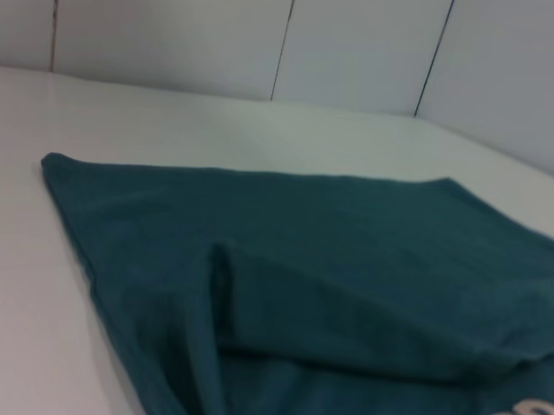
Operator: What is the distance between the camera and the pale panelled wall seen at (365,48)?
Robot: It's roughly 1124 mm from the lens.
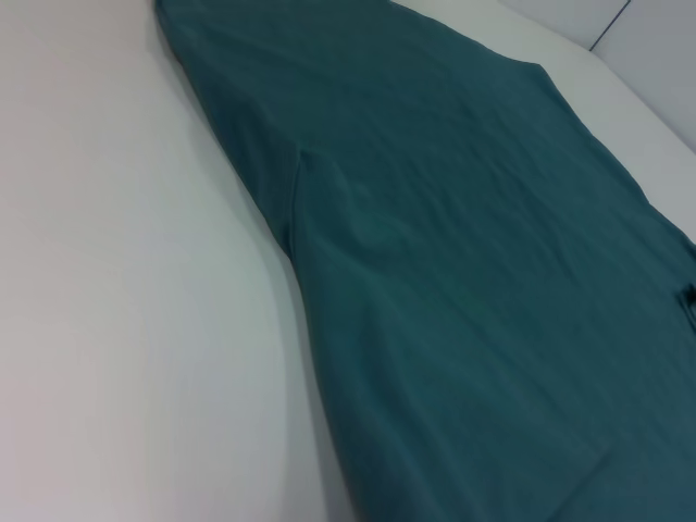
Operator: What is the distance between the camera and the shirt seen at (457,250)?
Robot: It's roughly 398 mm from the lens.
